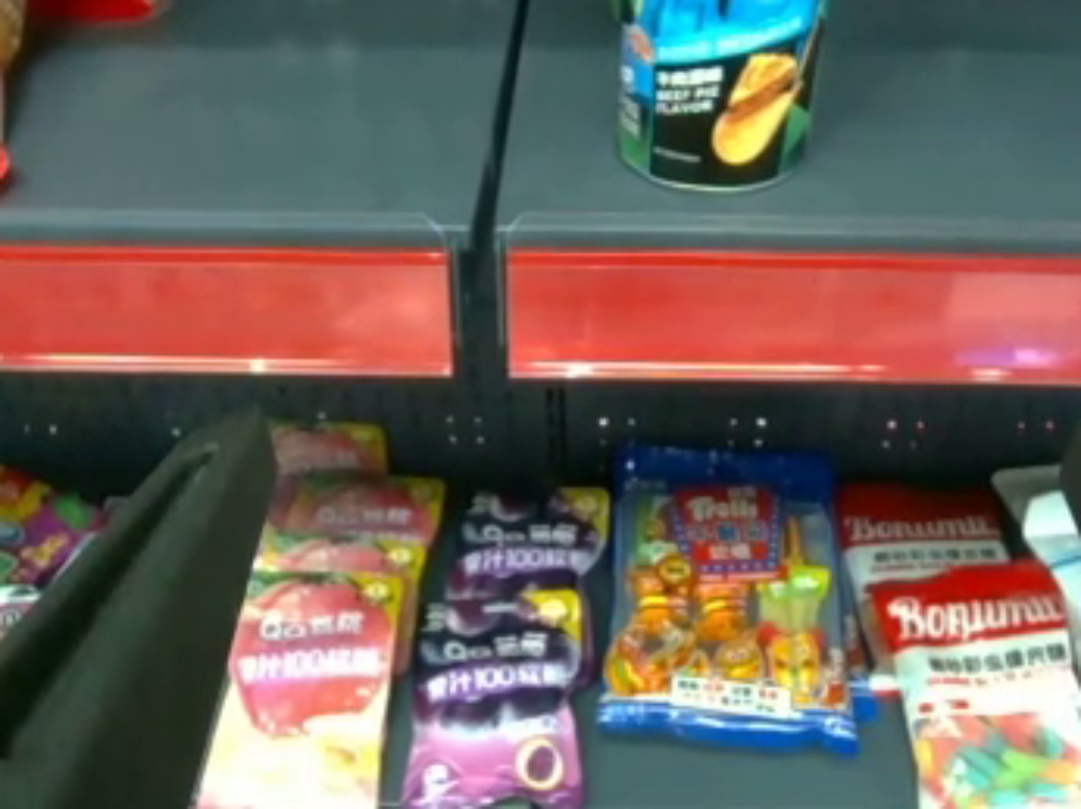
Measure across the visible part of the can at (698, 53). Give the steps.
True span ≈ 5.9 cm
Edge pixels: (623, 53), (816, 53)
Span in the image = 816 - 623 = 193 px
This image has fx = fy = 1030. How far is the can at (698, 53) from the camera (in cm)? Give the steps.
Distance = focal length * true span / span in the image = 1030 * 5.9 / 193 = 31.5 cm
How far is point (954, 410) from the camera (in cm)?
76.7
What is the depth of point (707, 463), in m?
0.755
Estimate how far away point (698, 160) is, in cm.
32.6
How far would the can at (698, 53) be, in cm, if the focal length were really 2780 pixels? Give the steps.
Distance = focal length * true span / span in the image = 2780 * 5.9 / 193 = 85.0 cm
